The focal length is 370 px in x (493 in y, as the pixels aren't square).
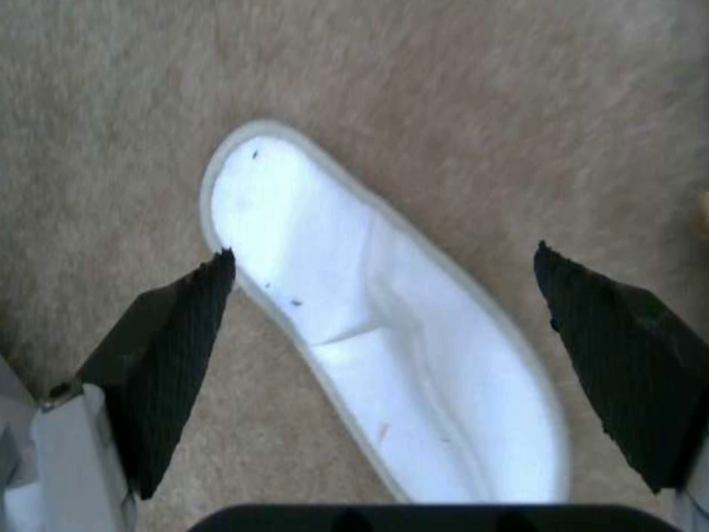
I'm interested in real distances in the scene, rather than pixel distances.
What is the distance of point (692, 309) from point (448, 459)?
17.1 cm

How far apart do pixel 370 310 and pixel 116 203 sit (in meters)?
0.188

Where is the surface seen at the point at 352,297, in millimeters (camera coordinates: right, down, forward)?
(-1, 15, 229)

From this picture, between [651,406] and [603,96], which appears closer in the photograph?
[651,406]

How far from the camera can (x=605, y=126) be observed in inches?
9.37

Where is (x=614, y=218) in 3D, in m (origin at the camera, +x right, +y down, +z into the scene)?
(0.168, -0.023, 0.237)

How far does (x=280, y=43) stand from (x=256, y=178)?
0.254 feet

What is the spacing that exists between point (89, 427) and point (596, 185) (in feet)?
0.898

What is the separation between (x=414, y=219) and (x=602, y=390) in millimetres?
161

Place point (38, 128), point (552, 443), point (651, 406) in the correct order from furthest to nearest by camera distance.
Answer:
point (38, 128) > point (552, 443) > point (651, 406)

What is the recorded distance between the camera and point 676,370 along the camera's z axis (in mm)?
73

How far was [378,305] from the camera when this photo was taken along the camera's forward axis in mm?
230

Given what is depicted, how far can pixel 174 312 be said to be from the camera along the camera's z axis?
0.089 m

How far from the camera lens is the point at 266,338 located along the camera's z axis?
251mm

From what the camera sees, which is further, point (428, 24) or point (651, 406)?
point (428, 24)

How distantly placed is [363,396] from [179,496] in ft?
0.459

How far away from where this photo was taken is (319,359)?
238 mm

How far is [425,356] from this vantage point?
0.756 feet

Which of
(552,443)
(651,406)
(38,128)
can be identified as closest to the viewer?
(651,406)

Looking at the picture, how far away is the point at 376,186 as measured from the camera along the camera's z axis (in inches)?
9.71

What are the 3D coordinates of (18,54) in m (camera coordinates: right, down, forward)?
(-0.242, -0.114, 0.269)

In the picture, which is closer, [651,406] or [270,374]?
[651,406]

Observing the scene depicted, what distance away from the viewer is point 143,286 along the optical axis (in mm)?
258
